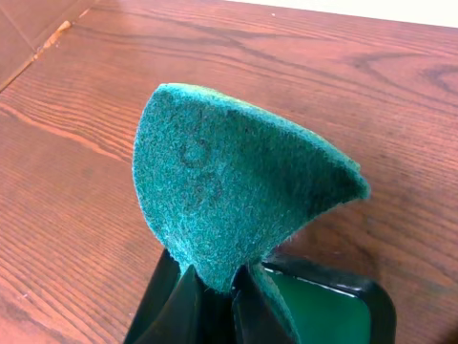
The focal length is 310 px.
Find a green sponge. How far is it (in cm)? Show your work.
Location: (239, 173)
Edge pixels: (147, 220), (291, 122)
Apparent size = sqrt((291 - 147)^2 + (220 - 122)^2) = 174 px
True size ≈ 5.2 cm
Depth = focal length * true size / apparent size = 310 * 5.2 / 174 = 9.3 cm
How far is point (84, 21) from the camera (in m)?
0.60
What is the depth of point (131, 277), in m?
0.31
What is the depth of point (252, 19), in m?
0.51
